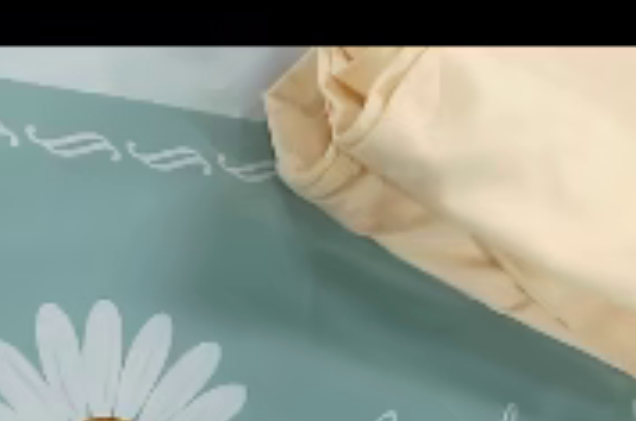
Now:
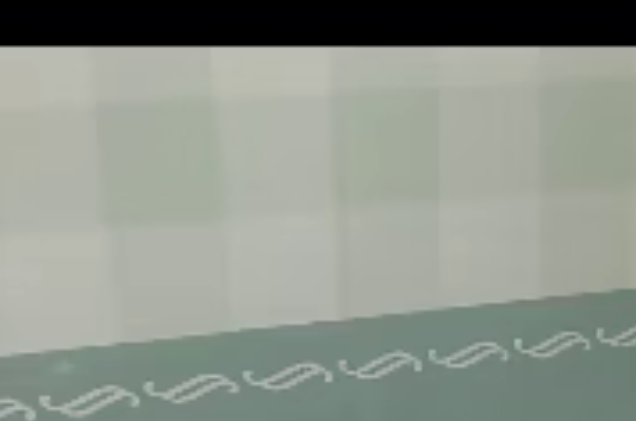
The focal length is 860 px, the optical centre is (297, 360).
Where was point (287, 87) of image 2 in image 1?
out of view
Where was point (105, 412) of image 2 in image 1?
[86, 159]
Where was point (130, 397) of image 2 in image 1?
[111, 151]
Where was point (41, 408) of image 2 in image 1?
[25, 138]
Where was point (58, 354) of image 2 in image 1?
[50, 90]
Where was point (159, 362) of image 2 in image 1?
[143, 124]
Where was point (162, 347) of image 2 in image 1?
[148, 112]
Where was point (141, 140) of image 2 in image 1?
out of view
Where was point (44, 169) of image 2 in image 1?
out of view
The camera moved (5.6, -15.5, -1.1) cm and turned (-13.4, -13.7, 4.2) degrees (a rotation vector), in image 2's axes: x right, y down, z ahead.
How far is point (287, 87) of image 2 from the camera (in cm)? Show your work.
Match in image 1: out of view, so can't triangulate
Depth by eye ≈ 29.0 cm
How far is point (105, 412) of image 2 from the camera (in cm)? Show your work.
Match in image 1: (86, 159)
Lens distortion: small
With the camera's turn undone = (86, 159) rotated by (13.4, 13.7, -4.2) degrees = (265, -50)
Parallax in y = -50 − 412 = -462 px
Pixels from centre = -50 − 360 = -410 px
Depth = (focal length × move down − pixels from centre × move ahead) ÷ parallax = (860 × (-15.5) − (-410) × (-1.1)) ÷ (-462) = (-13330 − 451) ÷ (-462) = -13781 ÷ (-462) = 29.8 cm
